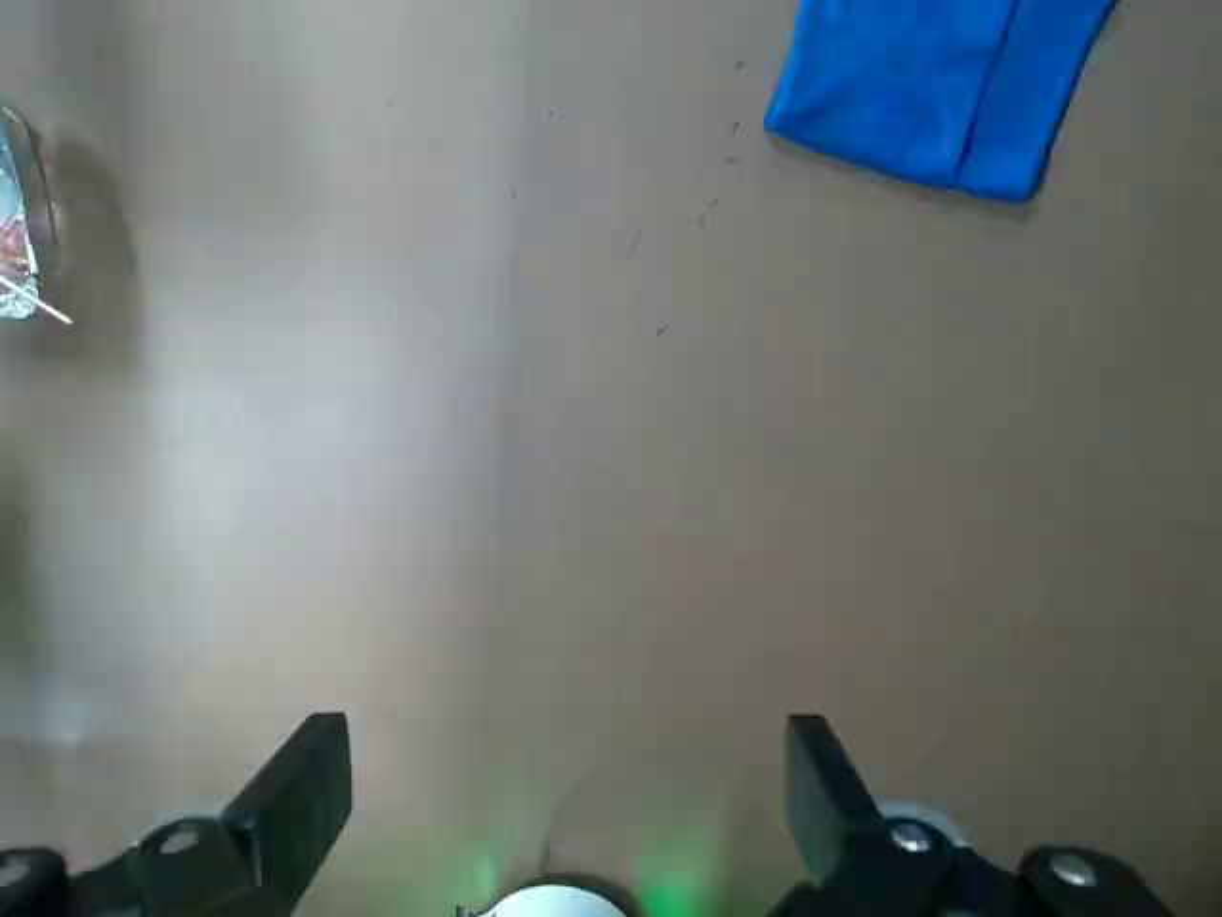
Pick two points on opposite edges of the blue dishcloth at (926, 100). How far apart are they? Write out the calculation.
Real size ~ 17.7 cm
Edge pixels: (774, 100), (1068, 100)
Size in pixels = 1068 - 774 = 294 px
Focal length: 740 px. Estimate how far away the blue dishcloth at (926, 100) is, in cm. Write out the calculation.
Depth = focal length * real size / size in pixels = 740 * 17.7 / 294 = 44.6 cm
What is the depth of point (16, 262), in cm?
47.2
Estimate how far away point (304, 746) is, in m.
0.125
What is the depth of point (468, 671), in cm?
60.0
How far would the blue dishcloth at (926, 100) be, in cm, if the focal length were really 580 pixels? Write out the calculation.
Depth = focal length * real size / size in pixels = 580 * 17.7 / 294 = 34.9 cm
